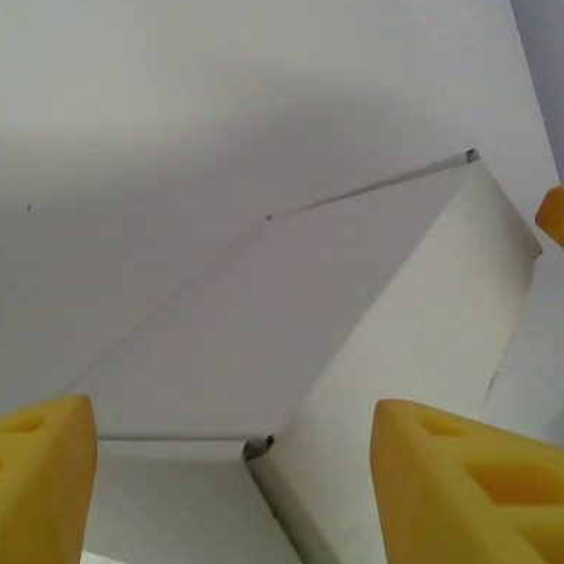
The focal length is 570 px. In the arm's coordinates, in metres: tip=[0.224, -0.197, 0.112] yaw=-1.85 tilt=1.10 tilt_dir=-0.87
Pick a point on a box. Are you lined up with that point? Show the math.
Box: at (385, 318)
Where the gripper would land if it went straight down: (203, 426)
Error right in the picture ≈ 0.041 m
Error up in the picture ≈ 0.023 m
Picture right, in the arm's axes = (cos(yaw), sin(yaw)) = (cos(-1.85), sin(-1.85)) = (-0.276, -0.961)
Picture up, in the arm's axes = (-sin(yaw), cos(yaw)) = (0.961, -0.276)
Move = error right · picture right + error up · picture up = 0.041 · (-0.276, -0.961) + 0.023 · (0.961, -0.276) = (0.011, -0.046) m
New position = tip + move = (0.224, -0.197) + (0.011, -0.046) = (0.235, -0.243) m
Distance to move = √(0.011² + (-0.046)²) = 0.047 m
Lined up (within 0.02 m)? 0.047 ≥ 0.02, so no
